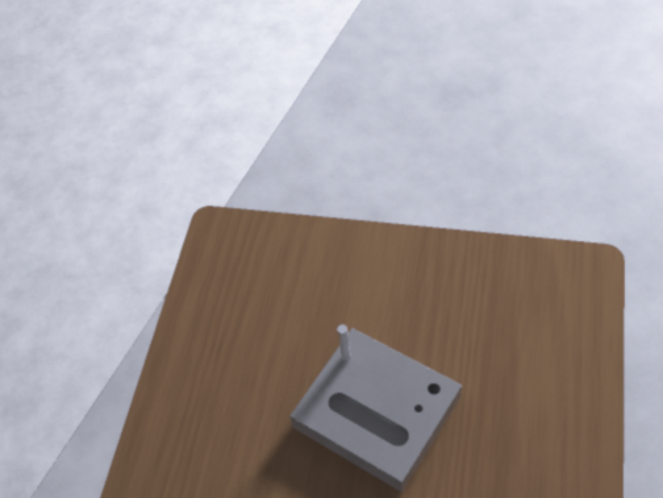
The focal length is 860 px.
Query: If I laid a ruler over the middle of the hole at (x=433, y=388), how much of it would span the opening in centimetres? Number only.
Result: 1.1
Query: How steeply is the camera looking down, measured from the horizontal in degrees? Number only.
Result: 55
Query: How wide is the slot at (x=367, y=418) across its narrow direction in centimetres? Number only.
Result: 1.9
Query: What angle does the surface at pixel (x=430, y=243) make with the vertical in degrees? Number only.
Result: 90
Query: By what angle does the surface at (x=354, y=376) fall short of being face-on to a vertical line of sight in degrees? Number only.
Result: 0
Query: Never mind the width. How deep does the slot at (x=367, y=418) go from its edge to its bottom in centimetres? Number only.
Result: 1.1
